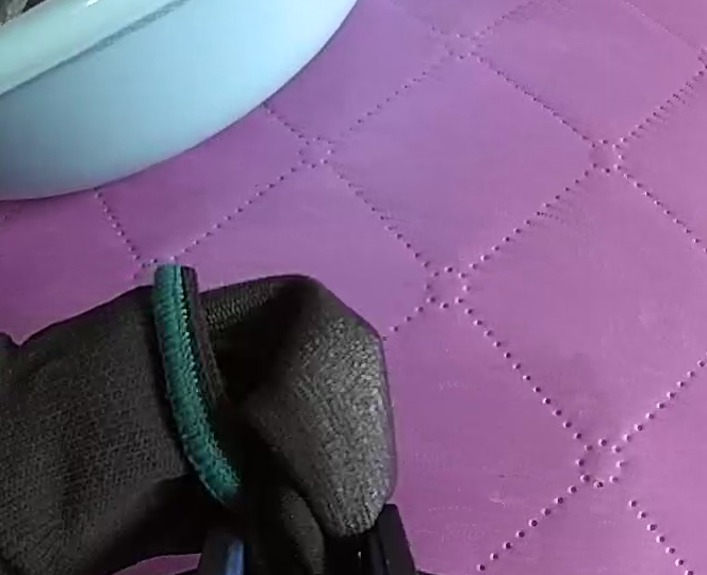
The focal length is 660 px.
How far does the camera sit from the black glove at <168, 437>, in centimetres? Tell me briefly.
From the lens, the black glove at <168, 437> is about 10.5 cm away.
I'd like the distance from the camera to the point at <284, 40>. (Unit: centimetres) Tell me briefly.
The point at <284, 40> lies at roughly 16.8 cm from the camera.
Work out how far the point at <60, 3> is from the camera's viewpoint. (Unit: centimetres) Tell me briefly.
Looking through the camera, the point at <60, 3> is about 9.4 cm away.
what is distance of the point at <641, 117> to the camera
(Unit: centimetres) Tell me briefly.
The point at <641, 117> appears at a camera distance of 17.8 cm.
